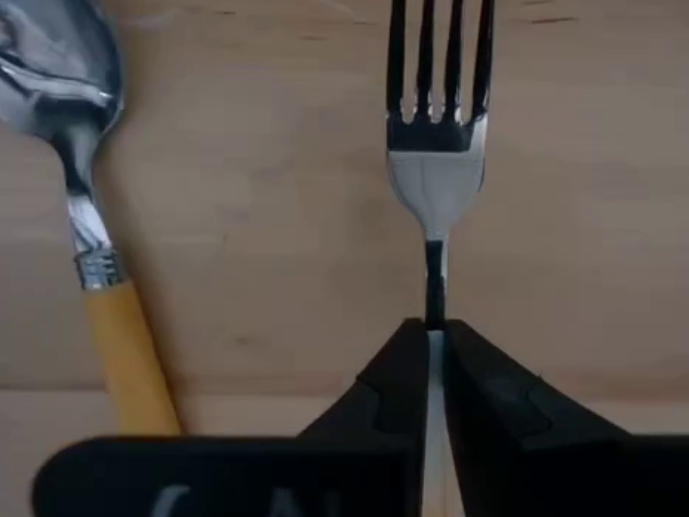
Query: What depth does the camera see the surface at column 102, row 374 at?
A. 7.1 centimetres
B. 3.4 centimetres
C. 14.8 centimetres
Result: C
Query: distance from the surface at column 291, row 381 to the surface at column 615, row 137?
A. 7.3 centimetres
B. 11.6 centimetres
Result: B
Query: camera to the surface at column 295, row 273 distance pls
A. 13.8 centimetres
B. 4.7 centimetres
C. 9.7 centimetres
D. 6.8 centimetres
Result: A
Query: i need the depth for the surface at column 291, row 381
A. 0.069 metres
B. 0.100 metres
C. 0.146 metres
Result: C
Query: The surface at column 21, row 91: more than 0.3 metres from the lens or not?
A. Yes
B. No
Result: B
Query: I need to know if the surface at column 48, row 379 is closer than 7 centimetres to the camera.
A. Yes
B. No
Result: B
